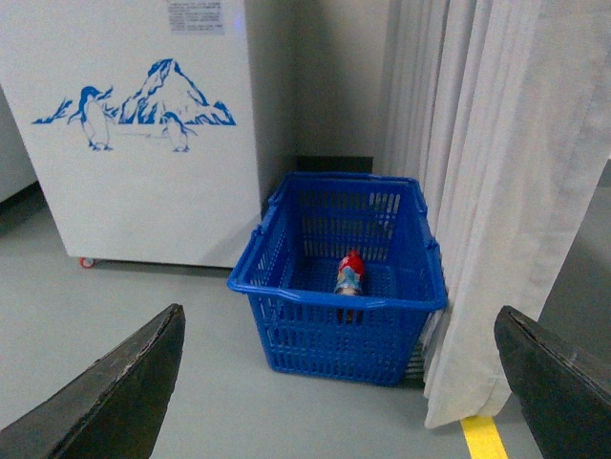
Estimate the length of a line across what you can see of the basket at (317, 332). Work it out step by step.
Real size ≈ 32.2 cm
Edges: (237, 265), (444, 287)
Apparent size = √((444 − 237)² + (287 − 265)²) = 208 px
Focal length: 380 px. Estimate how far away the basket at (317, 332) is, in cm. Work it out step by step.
Depth = focal length × real size ÷ apparent size = 380 × 32.2 ÷ 208 = 58.8 cm
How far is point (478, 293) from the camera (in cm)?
46.1
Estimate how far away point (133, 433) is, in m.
0.077
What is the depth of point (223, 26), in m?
0.624
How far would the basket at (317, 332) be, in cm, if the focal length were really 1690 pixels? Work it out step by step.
Depth = focal length × real size ÷ apparent size = 1690 × 32.2 ÷ 208 = 261.6 cm
